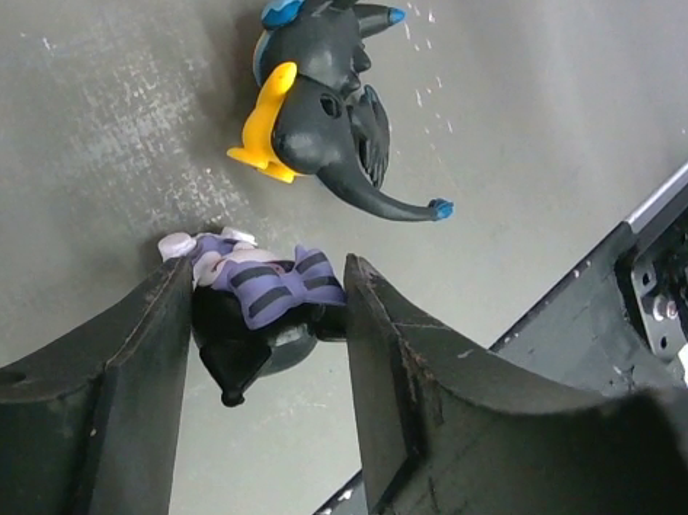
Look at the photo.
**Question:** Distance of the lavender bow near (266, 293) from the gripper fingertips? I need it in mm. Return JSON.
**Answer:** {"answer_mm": 24}

